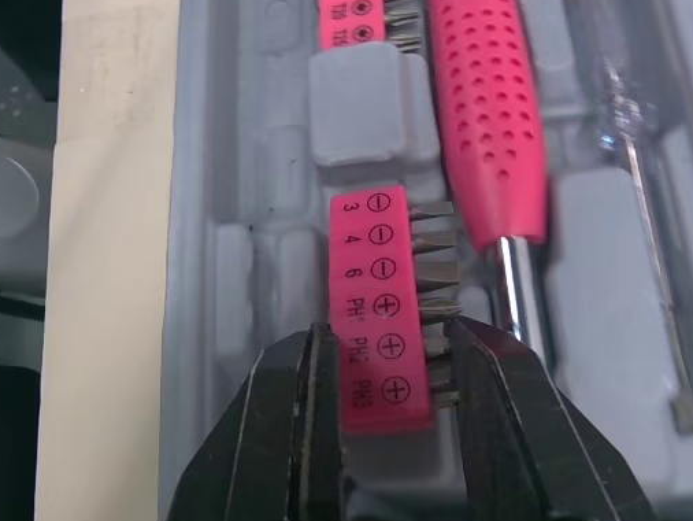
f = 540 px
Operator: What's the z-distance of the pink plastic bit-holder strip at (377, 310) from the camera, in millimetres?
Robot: That's 102 millimetres.
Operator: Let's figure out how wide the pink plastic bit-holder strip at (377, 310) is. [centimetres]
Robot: 1.7 centimetres
